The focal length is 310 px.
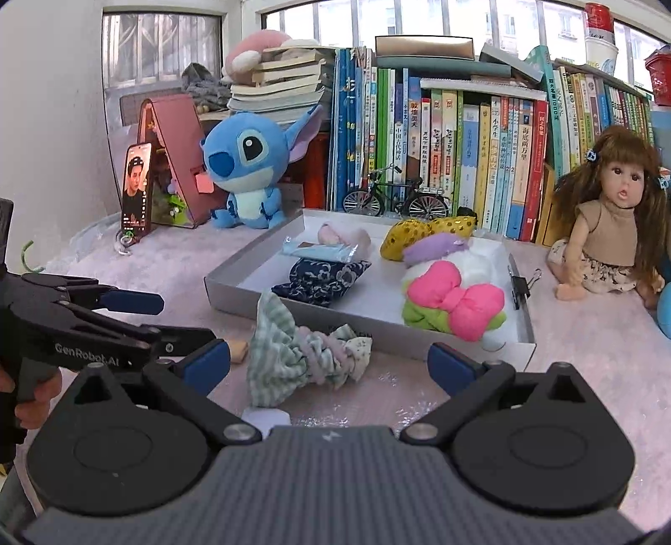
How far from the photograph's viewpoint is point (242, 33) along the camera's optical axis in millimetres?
677

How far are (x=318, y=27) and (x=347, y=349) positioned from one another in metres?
0.87

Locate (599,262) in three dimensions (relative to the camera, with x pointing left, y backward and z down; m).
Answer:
(-0.356, -0.302, -0.008)

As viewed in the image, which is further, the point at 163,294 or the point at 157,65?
the point at 157,65

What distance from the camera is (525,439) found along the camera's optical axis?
47 millimetres

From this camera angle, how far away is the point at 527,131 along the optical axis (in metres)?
0.38

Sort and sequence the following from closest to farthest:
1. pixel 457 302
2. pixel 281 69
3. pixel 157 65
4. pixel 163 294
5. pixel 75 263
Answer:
1. pixel 457 302
2. pixel 163 294
3. pixel 75 263
4. pixel 281 69
5. pixel 157 65

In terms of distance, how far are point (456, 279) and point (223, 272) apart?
226 mm

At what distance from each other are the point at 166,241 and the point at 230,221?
0.11 m

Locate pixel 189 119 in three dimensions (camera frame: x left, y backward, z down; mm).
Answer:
(267, -493, -277)

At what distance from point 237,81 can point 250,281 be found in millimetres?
477

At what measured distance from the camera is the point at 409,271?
0.30 meters

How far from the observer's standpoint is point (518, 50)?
19.31 inches

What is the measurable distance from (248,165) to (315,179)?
5.81 inches

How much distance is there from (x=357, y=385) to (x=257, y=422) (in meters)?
0.08

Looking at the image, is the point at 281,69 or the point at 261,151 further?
the point at 281,69

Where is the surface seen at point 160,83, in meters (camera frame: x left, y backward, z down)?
(0.405, -0.559, -0.435)

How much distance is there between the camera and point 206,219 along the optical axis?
1.734 feet

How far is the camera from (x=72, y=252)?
419 mm

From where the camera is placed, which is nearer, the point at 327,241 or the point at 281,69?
the point at 327,241

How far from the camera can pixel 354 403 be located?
0.20 metres

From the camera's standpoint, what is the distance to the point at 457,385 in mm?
97

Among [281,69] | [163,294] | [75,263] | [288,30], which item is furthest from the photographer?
[288,30]
